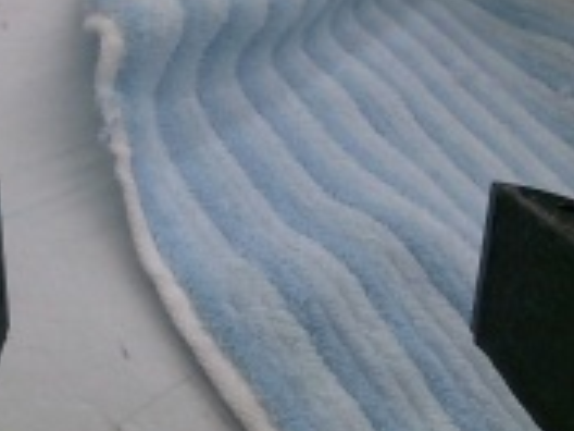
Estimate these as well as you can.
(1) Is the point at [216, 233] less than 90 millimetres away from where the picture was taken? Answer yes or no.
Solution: no
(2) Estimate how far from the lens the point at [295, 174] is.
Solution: 212 millimetres
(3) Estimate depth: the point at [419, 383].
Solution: 173 millimetres
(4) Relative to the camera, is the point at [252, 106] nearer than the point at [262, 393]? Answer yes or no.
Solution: no
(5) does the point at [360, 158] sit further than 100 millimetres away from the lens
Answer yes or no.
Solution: yes
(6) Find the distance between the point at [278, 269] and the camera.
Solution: 182 millimetres
